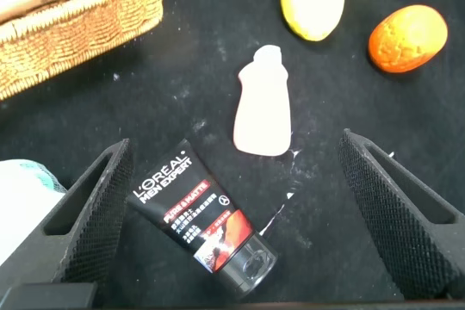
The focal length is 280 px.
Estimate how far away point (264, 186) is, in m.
0.27
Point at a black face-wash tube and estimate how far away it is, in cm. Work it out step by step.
Location: (179, 198)
Edges: (154, 168), (261, 279)
Apparent size = sqrt((261 - 154)^2 + (279 - 168)^2) = 154 px
Physical size: about 12.2 cm
Depth = focal length * physical size / apparent size = 280 * 12.2 / 154 = 22.2 cm
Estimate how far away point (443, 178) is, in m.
0.35
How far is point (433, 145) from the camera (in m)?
0.36
